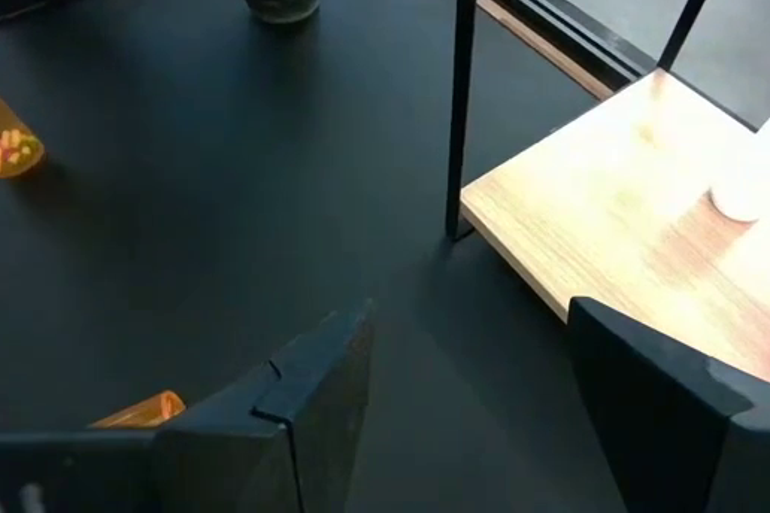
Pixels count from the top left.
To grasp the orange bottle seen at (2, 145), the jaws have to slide left.
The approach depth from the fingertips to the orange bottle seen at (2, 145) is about 23 centimetres.
